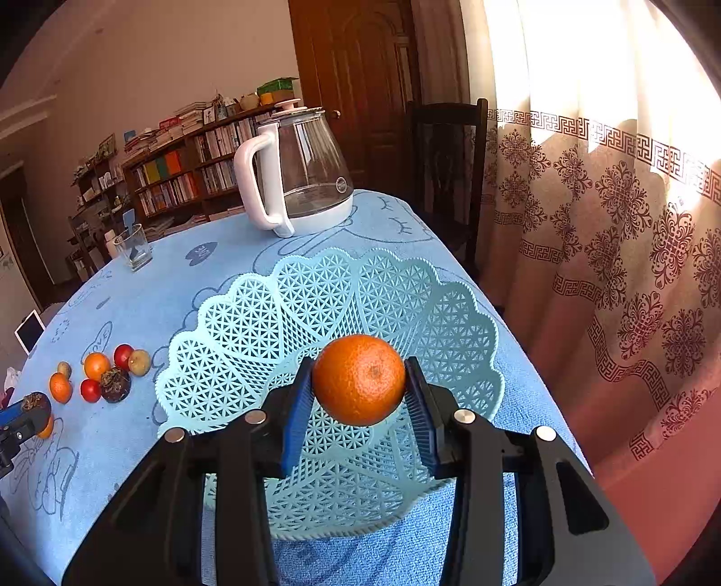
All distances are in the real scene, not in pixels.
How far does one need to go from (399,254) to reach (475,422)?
0.863ft

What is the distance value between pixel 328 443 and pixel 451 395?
0.342 ft

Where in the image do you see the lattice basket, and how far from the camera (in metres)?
(235, 324), 0.215 metres

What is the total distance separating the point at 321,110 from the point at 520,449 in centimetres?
43.1

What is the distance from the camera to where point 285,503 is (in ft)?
0.353

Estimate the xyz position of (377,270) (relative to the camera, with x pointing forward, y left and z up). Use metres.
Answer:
(0.233, -0.017, 0.021)

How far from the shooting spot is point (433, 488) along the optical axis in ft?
0.296

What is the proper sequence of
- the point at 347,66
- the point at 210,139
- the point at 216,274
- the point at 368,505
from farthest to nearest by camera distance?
1. the point at 210,139
2. the point at 347,66
3. the point at 216,274
4. the point at 368,505

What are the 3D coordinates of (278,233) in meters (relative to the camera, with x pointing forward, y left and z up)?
(0.406, 0.121, 0.094)

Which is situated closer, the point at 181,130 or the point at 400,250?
the point at 400,250

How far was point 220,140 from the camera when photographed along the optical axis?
158.2 centimetres

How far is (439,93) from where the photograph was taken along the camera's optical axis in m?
1.157

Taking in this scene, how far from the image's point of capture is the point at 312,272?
0.243 meters

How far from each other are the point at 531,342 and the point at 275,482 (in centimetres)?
87.7

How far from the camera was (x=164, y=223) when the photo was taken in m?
1.966

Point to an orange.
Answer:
(359, 379)

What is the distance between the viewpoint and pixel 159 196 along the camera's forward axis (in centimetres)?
183.1

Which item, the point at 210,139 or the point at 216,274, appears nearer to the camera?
the point at 216,274

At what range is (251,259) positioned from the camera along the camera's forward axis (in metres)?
0.360
